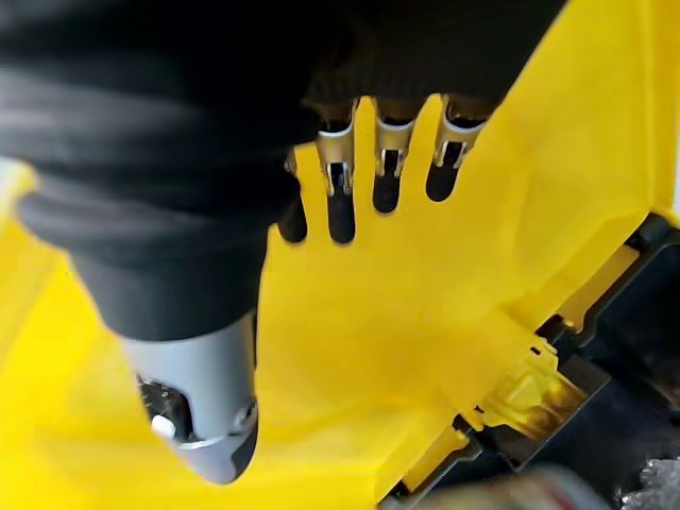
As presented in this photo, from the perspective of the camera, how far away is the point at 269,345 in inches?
7.88

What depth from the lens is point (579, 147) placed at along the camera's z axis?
0.244m

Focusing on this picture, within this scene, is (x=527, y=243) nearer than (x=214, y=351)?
No

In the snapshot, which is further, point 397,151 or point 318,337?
point 318,337

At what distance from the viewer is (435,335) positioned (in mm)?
256

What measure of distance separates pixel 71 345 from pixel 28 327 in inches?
0.77

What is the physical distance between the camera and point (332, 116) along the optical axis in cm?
10.0

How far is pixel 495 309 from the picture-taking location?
0.893 feet

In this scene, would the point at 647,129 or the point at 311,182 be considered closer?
the point at 311,182

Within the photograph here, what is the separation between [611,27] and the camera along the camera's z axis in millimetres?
203

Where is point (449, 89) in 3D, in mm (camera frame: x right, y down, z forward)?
(26, -38, 71)

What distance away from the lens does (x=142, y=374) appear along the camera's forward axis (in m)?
0.070

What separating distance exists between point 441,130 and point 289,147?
78 mm

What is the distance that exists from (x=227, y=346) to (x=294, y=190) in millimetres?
35

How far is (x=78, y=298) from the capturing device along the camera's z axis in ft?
0.527

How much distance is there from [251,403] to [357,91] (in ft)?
0.249

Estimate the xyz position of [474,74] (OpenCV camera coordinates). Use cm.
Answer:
(3.0, -3.9, 6.7)

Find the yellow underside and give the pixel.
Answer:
[425, 320]
